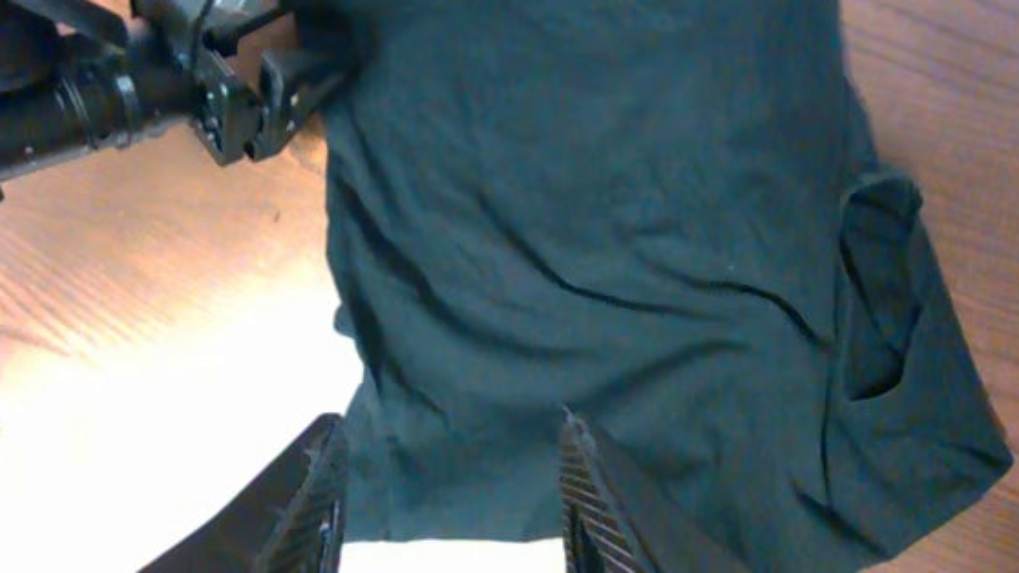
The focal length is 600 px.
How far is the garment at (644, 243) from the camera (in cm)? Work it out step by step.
Physical size ~ 33.1 cm
Edge pixels: (329, 243), (928, 243)
Apparent size = 928 - 329 = 599 px
Depth = focal length * physical size / apparent size = 600 * 33.1 / 599 = 33.2 cm
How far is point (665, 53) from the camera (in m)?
0.35
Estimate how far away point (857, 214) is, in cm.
31.7
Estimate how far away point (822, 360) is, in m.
0.31
